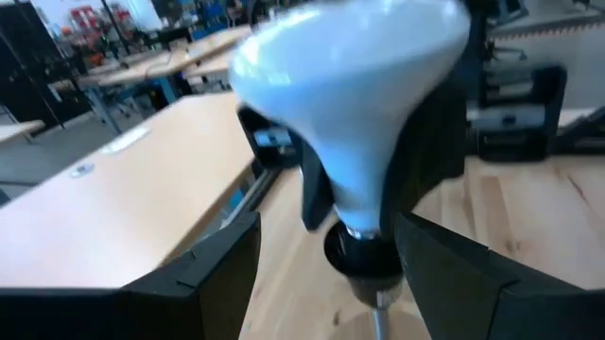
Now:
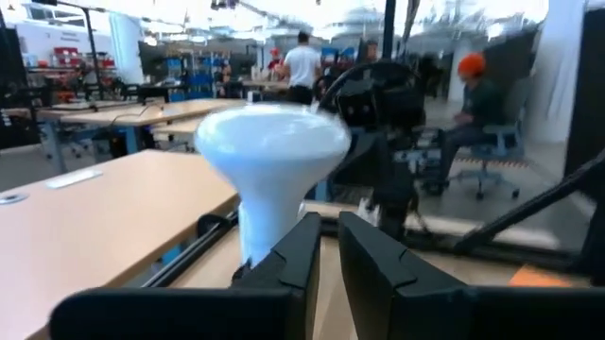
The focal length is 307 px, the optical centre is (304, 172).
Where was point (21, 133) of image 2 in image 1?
[72, 105]
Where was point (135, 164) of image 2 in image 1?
[178, 115]
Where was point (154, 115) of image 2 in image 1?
[182, 59]
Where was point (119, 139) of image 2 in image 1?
[157, 91]
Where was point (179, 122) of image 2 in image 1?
[207, 61]
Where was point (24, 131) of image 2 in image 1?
[74, 103]
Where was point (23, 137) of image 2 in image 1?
[75, 108]
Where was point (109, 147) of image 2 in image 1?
[150, 102]
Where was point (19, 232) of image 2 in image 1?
[97, 200]
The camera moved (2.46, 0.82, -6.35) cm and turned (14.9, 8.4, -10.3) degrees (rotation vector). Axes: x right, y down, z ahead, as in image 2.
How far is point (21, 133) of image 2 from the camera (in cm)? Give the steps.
In image 1: (72, 105)
Lens distortion: small
Without the rotation = (72, 105) rotated by (-14.9, -8.4, 10.3) degrees = (15, 134)
Shift in x = 15 − 21 = -6 px, too small to triangulate
Depth by eye ≈ 303.1 cm
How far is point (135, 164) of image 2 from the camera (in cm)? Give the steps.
In image 1: (178, 115)
Lens distortion: small
Without the rotation = (178, 115) rotated by (-14.9, -8.4, 10.3) degrees = (132, 167)
Shift in x = 132 − 135 = -3 px, too small to triangulate
Depth by eye ≈ 128.2 cm
